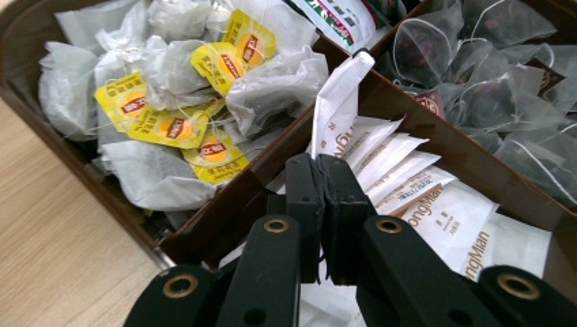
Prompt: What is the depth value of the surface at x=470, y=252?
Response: About 5.2 in from the camera.

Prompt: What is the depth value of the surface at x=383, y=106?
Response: About 6.2 in from the camera.

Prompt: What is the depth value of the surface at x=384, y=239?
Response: About 2.6 in from the camera.

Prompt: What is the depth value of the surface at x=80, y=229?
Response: About 6.0 in from the camera.

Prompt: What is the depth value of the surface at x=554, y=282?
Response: About 5.0 in from the camera.

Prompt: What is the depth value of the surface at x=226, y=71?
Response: About 5.7 in from the camera.

